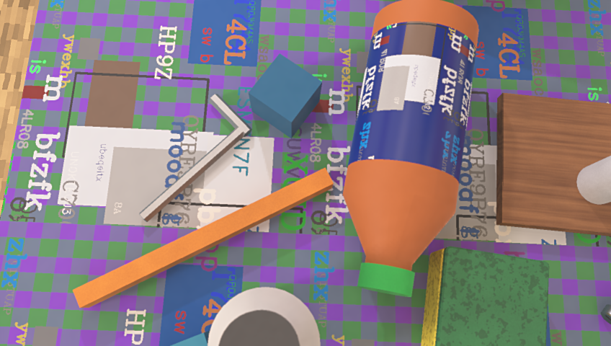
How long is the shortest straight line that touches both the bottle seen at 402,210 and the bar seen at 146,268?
~9 mm

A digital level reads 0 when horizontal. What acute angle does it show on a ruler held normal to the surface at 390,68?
~51 degrees

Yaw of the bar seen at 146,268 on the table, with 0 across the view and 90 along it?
~27 degrees

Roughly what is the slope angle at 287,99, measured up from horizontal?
~0 degrees

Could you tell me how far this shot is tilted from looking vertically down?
~14 degrees

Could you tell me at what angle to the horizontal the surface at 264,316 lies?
~0 degrees

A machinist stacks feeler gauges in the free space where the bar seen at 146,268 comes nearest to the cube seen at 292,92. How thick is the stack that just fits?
~30 mm

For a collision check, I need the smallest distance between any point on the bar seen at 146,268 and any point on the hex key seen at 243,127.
~20 mm

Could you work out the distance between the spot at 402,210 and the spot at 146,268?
~152 mm

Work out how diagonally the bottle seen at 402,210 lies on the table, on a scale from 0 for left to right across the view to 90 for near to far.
~79 degrees

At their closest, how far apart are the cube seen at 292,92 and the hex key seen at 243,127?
~9 mm

